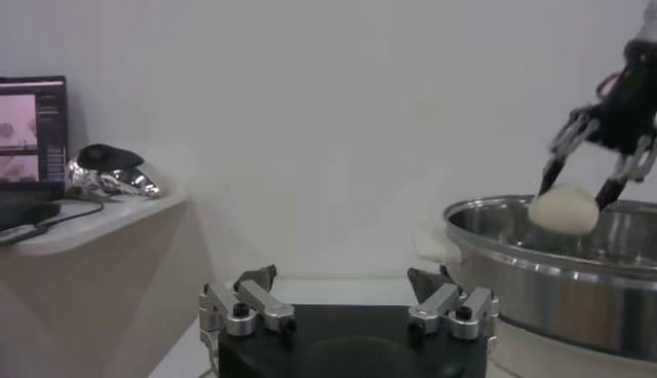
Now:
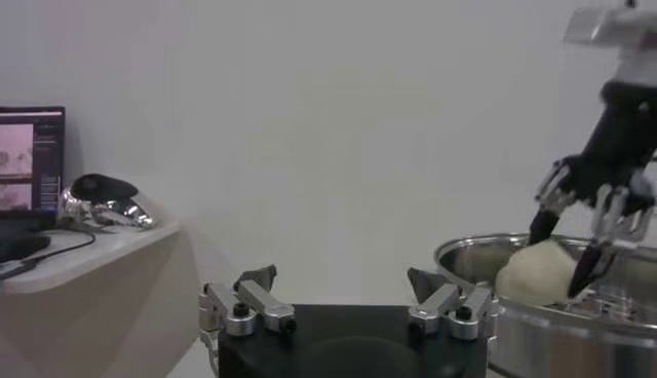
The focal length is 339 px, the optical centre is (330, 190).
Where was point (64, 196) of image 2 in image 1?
[70, 167]
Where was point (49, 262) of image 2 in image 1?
[61, 227]
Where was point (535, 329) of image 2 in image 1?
[546, 278]
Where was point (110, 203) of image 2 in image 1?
[116, 173]
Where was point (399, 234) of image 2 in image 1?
[406, 201]
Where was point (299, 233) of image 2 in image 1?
[305, 201]
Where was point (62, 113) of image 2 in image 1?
[63, 82]
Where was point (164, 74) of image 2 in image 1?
[165, 40]
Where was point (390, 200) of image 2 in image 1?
[396, 167]
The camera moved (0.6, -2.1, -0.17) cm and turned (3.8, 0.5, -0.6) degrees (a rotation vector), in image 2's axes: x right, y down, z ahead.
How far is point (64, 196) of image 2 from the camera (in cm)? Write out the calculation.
Same point in image 1: (70, 167)
Lens distortion: small
Corrected for the turn = (70, 167) rotated by (-3.8, -0.5, 0.6) degrees = (66, 187)
Parallax in y = 187 - 196 = -9 px, too small to triangulate
Depth by eye ≈ 68.8 cm
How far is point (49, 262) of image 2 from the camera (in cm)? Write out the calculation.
Same point in image 1: (61, 227)
Lens distortion: small
Corrected for the turn = (61, 227) rotated by (-3.8, -0.5, 0.6) degrees = (53, 247)
Parallax in y = 247 - 262 = -15 px
Pixels from centre = 247 - 190 = 57 px
Depth = (focal length × move down - pixels from centre × move ahead) / parallax = (339 × (-2.1) - 57 × (-0.17)) / (-15) = (-711.9 - (-9.69)) / (-15) = -702.21 / (-15) = 46.8 cm
